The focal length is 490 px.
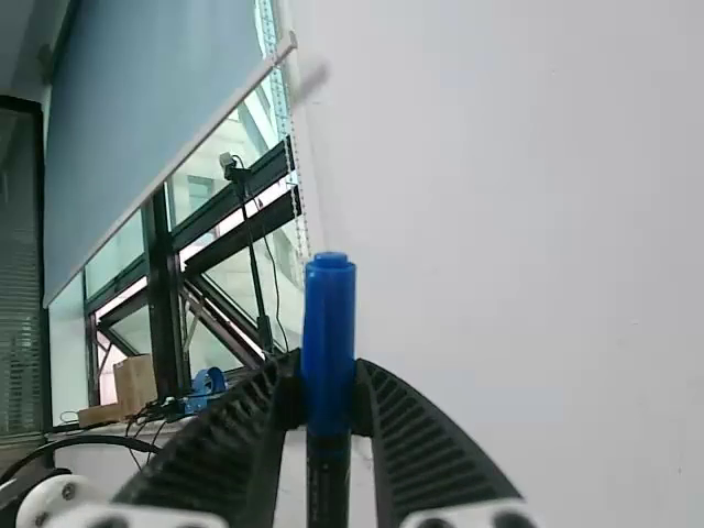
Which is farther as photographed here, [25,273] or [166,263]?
[25,273]

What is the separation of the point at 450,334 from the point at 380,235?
0.17 metres

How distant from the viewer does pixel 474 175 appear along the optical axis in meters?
0.55

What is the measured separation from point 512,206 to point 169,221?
1.21 m

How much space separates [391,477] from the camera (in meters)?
0.09

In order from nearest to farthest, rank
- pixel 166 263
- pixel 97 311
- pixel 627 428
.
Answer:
pixel 627 428
pixel 166 263
pixel 97 311

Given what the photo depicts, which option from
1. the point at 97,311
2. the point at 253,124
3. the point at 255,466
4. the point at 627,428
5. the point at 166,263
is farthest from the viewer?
the point at 97,311

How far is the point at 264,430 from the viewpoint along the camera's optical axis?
97 mm

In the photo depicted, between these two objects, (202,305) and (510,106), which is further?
(202,305)

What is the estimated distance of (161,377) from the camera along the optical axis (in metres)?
1.36

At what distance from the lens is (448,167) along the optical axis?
574mm

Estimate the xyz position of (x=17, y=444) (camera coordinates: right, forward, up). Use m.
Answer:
(-1.378, 1.972, -0.720)

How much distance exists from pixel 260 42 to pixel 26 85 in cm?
205.1

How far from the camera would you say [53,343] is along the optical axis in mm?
2108

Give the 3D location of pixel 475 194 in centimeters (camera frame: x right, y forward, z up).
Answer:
(12.5, 54.5, 7.7)

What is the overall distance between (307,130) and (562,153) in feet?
1.36

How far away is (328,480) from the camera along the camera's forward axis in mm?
128

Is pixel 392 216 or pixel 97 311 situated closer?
pixel 392 216

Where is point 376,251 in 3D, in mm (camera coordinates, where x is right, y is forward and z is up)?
(19, 651, 17)

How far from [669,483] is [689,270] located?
17.7cm

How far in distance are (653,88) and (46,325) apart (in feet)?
7.84

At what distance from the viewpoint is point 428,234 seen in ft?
1.94

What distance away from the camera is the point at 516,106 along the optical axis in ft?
1.69
